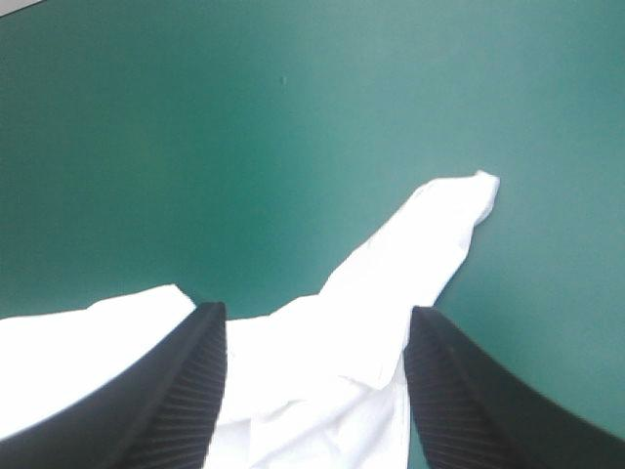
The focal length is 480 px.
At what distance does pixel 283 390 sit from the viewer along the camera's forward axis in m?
0.328

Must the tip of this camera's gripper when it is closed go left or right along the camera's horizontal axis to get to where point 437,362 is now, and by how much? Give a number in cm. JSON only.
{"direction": "right", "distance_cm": 2.4}

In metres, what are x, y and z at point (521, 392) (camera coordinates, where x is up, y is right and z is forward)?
(-0.030, 0.035, 0.081)

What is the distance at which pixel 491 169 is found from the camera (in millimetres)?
308

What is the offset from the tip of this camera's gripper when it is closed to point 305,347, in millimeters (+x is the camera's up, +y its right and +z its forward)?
(-60, -6, 206)

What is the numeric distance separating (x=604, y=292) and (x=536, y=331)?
1.73 inches

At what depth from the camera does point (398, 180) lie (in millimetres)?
326

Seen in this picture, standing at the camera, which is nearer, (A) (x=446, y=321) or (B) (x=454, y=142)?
(A) (x=446, y=321)

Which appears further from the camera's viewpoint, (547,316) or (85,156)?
(85,156)

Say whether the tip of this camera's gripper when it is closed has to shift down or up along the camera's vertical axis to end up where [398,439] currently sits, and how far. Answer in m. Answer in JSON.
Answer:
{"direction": "down", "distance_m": 0.108}

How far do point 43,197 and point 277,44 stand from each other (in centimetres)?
24.2

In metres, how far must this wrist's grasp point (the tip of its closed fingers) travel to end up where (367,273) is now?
0.194

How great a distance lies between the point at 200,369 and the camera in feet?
0.321

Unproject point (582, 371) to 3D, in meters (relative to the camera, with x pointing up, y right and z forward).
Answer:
(-0.092, 0.155, 0.279)

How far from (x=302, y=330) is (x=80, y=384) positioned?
18.6 centimetres

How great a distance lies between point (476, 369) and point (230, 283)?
282mm

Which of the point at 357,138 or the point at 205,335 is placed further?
the point at 357,138

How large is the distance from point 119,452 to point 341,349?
0.880 ft

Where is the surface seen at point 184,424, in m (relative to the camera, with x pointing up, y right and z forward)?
(-0.039, -0.023, 0.088)

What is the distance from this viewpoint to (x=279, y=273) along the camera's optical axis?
34.4 cm

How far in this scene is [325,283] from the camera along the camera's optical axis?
1.080 feet

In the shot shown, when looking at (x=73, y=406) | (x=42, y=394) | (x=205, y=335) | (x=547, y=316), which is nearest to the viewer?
(x=73, y=406)

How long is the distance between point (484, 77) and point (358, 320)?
17.9 cm

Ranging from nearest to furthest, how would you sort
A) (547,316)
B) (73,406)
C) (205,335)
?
(73,406) → (205,335) → (547,316)

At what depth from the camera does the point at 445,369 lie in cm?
9.2

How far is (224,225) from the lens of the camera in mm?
363

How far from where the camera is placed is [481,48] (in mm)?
320
